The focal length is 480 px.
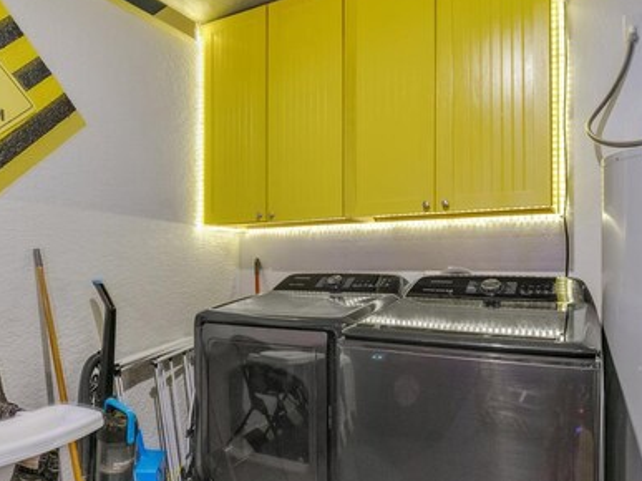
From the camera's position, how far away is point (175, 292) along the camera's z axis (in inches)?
111

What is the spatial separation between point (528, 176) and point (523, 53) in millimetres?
537

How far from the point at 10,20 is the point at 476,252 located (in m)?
2.44

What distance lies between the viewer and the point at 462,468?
144 cm

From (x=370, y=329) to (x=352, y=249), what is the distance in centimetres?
122

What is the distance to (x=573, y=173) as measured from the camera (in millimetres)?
2325

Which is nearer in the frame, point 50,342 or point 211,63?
point 50,342

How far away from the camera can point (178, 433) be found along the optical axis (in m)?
2.60

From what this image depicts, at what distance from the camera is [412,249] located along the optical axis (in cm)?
270

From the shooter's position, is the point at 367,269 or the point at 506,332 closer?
the point at 506,332

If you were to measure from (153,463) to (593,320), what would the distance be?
201cm

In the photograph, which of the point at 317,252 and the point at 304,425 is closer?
the point at 304,425

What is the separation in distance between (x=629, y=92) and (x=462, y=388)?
1644 mm

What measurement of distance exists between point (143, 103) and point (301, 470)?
2.11 metres

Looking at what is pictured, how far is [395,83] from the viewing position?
2.47m

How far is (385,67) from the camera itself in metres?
2.50

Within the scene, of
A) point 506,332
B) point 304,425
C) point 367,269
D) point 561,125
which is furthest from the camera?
point 367,269

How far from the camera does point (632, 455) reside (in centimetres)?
156

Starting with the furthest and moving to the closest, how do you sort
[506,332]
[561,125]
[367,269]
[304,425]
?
[367,269] → [561,125] → [304,425] → [506,332]

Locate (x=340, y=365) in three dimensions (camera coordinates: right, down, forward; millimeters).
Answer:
(71, 452, 1682)

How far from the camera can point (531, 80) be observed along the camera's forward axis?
84.2 inches

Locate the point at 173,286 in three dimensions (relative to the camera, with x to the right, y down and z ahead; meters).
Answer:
(-0.88, 0.28, 2.82)

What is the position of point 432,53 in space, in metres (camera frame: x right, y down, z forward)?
(0.53, -0.89, 2.38)
